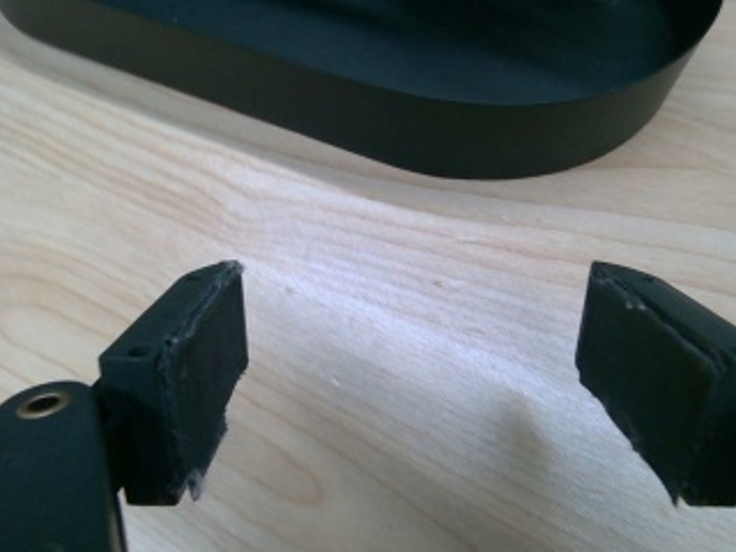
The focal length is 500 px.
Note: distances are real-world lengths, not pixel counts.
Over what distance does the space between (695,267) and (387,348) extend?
0.289 feet

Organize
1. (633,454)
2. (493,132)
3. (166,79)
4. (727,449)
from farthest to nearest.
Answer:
1. (166,79)
2. (493,132)
3. (633,454)
4. (727,449)

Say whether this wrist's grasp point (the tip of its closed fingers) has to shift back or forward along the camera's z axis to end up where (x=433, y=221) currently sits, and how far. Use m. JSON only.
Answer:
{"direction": "forward", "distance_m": 0.034}

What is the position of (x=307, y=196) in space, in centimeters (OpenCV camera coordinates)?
(-1.9, -2.4, 15.3)

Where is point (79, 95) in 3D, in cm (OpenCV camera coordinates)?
(-10.3, -6.5, 17.9)

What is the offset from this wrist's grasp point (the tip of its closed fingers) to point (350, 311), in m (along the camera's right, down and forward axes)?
(-0.014, 0.003, 0.021)

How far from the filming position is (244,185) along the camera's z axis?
0.16 metres

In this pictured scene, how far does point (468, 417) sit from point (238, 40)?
159 mm

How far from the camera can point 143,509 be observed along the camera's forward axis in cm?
10.9

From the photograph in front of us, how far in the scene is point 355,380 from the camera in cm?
12.4

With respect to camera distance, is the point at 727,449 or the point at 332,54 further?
the point at 332,54

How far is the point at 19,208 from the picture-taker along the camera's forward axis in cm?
15.4

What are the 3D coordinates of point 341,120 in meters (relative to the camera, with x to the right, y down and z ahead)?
(-0.008, -0.047, 0.151)

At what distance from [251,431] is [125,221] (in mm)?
77

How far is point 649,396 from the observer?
77mm

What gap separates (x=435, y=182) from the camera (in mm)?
154

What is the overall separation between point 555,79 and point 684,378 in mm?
134

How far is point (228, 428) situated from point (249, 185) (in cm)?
7.4

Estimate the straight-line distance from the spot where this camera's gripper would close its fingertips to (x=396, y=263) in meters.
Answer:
0.03

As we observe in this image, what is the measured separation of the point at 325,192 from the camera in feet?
0.50

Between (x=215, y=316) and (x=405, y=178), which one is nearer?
(x=215, y=316)

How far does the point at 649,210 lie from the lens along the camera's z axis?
0.480 feet

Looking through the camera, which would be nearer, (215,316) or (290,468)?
(215,316)

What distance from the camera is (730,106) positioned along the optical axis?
167mm

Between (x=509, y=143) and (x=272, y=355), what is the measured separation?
0.09m

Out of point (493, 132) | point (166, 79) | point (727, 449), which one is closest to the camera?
point (727, 449)

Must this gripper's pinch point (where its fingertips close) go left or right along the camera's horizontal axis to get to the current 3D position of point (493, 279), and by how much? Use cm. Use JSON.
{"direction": "right", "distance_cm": 2.4}
